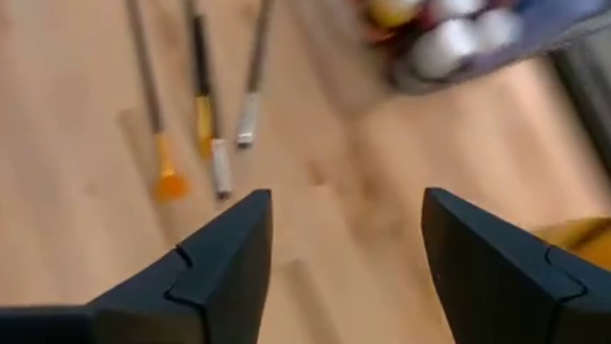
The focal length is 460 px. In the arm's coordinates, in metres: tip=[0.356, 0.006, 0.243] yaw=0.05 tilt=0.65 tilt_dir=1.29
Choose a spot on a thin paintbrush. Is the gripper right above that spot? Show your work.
Thin paintbrush: at (211, 142)
Where the gripper would land: (249, 240)
Offset right in the picture ~ -0.032 m
Offset up in the picture ~ 0.073 m
Picture right, in the arm's axes = (cos(yaw), sin(yaw)) = (cos(0.05), sin(0.05)) = (0.999, 0.050)
Picture up, in the arm's axes = (-sin(yaw), cos(yaw)) = (-0.050, 0.999)
Move = offset right * picture right + offset up * picture up = -0.032 * (0.999, 0.050) + 0.073 * (-0.050, 0.999) = (-0.036, 0.071) m
Goal = tip + move = (0.356, 0.006) + (-0.036, 0.071) = (0.320, 0.077) m
Distance to move = sqrt((-0.036)**2 + 0.071**2) = 0.080 m
Lined up (within 0.02 m)? 0.080 >= 0.02, so no
